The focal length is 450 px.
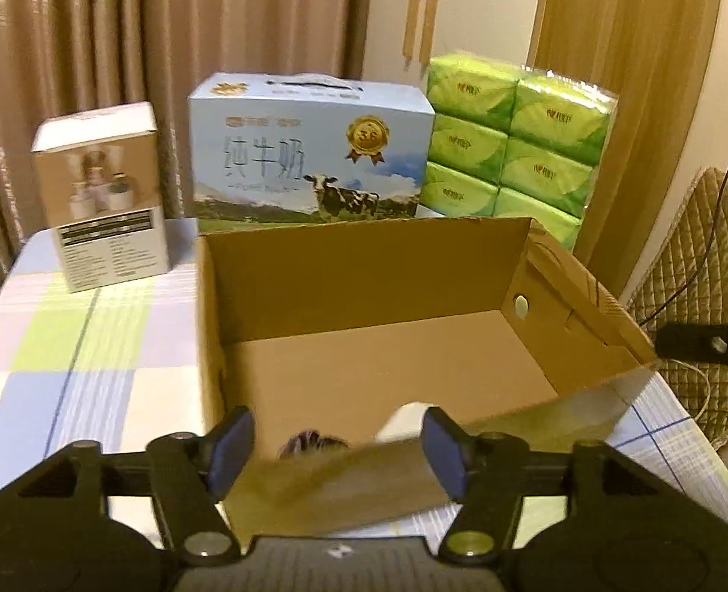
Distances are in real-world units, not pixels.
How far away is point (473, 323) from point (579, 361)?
0.14 meters

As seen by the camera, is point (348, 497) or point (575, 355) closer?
point (348, 497)

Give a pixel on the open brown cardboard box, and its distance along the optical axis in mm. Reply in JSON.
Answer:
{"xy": [369, 369], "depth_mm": 427}

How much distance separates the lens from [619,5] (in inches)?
21.30

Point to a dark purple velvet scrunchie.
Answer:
(312, 442)

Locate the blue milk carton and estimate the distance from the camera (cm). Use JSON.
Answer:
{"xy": [309, 156], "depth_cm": 48.5}

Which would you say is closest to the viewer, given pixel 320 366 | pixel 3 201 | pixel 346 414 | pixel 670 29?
pixel 346 414

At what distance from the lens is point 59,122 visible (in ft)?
1.28

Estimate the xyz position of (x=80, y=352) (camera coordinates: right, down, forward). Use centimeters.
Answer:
(-28.8, 5.7, 38.8)

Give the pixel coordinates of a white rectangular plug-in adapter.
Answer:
(403, 419)

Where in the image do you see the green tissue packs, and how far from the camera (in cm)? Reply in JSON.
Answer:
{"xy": [515, 146], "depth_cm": 56.9}

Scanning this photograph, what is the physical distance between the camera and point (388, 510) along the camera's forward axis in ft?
0.95

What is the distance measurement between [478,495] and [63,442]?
0.37 meters

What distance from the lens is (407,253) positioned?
16.64 inches

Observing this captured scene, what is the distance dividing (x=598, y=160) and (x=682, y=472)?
38.9 centimetres

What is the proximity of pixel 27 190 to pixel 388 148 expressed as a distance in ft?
4.38

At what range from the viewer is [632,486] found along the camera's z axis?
0.245 feet

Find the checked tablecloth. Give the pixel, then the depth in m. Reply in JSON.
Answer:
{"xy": [51, 358], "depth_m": 0.374}

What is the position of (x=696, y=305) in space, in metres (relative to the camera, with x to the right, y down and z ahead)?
(0.691, 0.014, 0.741)

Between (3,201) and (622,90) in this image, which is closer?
(622,90)

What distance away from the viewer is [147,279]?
49.1 cm

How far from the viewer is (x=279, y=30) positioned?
1168mm

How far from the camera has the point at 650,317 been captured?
0.86 metres
